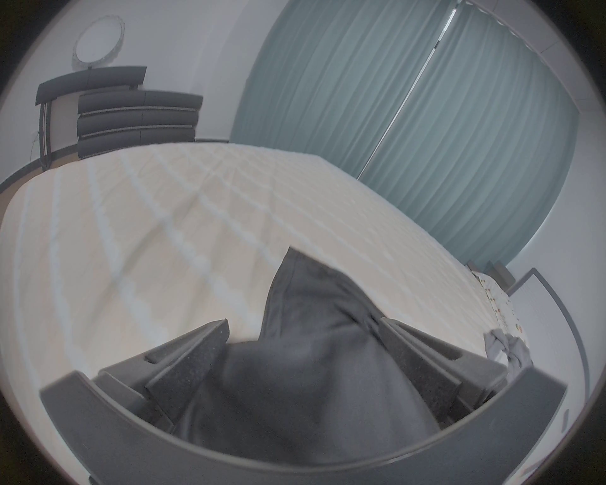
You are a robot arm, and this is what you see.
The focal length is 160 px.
The spot at pixel (263, 186) to the spot at pixel (177, 225), how far (mm)? No need to be exact.

222

Which of the spot at pixel (431, 161) and the spot at pixel (434, 276) is the camera farther from?

spot at pixel (431, 161)

What's the depth of the spot at pixel (177, 225) in this frame (mm)? No need to be exact.

178

Which object, the spot at pixel (263, 186) or the spot at pixel (367, 214), has more distance to the camera?

spot at pixel (367, 214)

How far from the spot at pixel (367, 214) is the spot at pixel (431, 161) (mm)? No need to be exact.

1085

